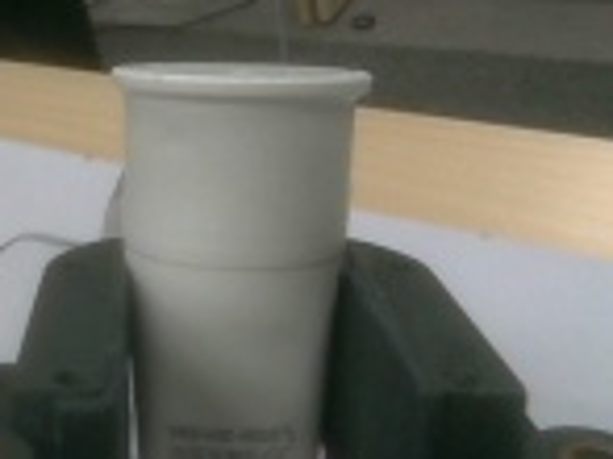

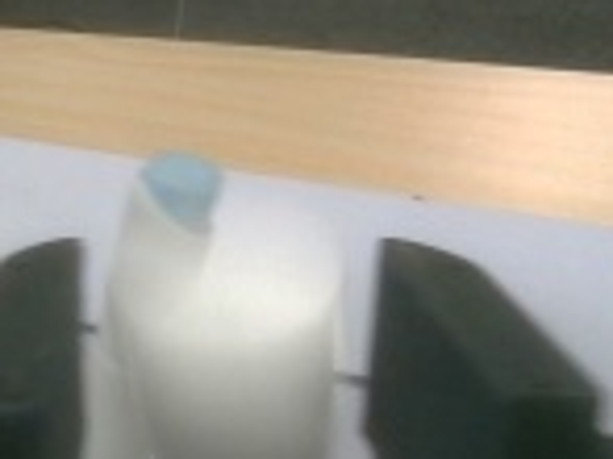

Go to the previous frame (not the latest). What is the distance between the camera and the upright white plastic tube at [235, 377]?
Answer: 8.6 cm
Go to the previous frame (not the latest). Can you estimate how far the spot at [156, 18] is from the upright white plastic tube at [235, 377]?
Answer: 198.8 cm
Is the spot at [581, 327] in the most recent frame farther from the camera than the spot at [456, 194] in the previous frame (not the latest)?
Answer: no
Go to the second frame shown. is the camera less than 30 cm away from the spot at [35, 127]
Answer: no
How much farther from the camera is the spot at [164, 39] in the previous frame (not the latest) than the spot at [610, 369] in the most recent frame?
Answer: 167.2 cm
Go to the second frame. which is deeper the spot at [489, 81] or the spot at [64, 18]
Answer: the spot at [64, 18]
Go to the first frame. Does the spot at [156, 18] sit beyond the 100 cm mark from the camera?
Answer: yes
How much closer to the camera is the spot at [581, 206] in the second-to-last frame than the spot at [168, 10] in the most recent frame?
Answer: 127.6 cm
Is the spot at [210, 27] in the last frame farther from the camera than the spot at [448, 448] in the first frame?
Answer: yes
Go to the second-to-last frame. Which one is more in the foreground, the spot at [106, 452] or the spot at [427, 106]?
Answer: the spot at [106, 452]
